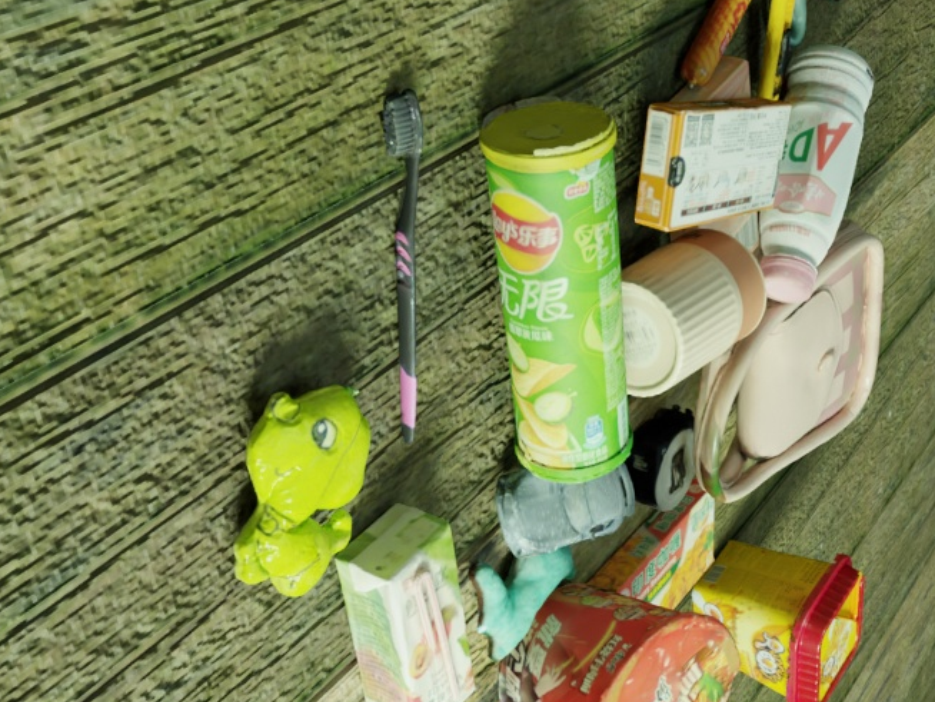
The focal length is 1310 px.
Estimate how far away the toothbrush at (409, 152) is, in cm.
65.1
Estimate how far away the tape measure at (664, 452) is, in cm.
95.2
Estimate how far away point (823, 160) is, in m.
0.935
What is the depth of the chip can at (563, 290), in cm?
73.4
